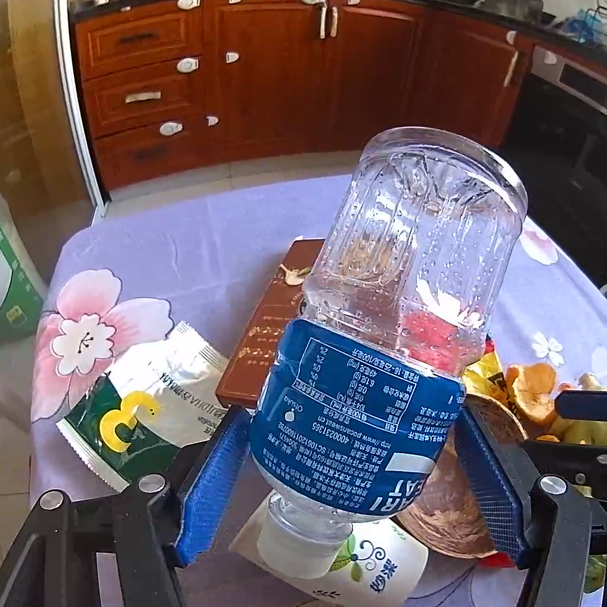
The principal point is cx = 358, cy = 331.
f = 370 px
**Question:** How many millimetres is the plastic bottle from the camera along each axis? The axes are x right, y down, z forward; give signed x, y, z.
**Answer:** 10, 11, 90

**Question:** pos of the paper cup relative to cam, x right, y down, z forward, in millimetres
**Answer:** 10, 112, 136

